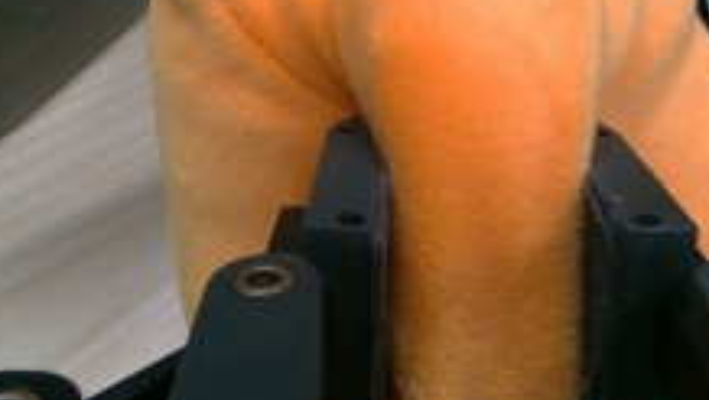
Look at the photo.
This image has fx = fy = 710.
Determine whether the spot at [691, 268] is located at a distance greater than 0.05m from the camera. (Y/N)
Y.
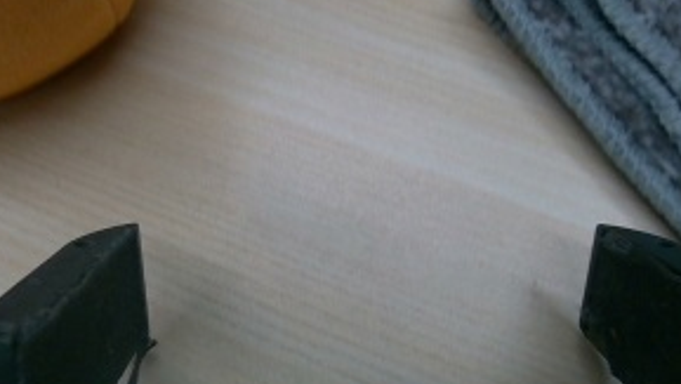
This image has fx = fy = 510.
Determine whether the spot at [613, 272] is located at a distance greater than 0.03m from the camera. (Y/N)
Y.
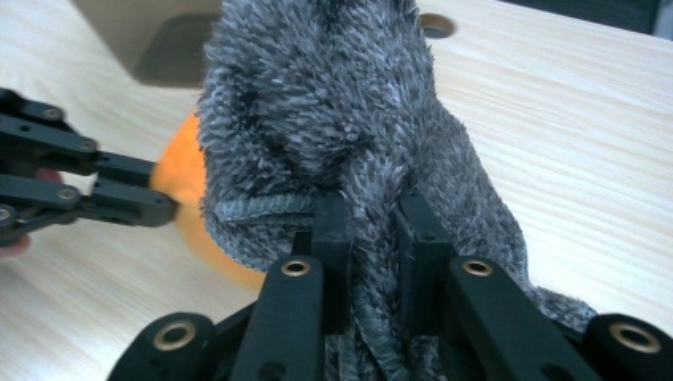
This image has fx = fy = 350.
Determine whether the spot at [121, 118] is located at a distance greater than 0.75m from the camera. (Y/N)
N.
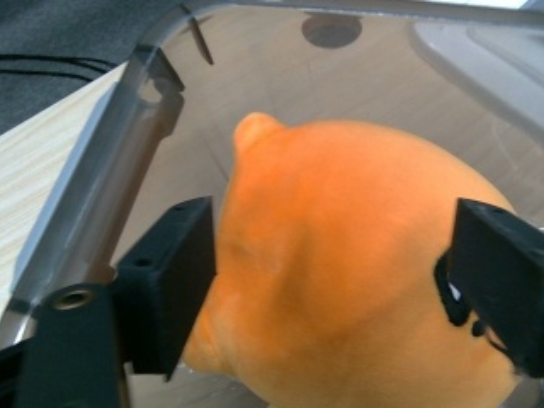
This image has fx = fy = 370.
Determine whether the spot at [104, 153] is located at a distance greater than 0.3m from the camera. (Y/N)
N.
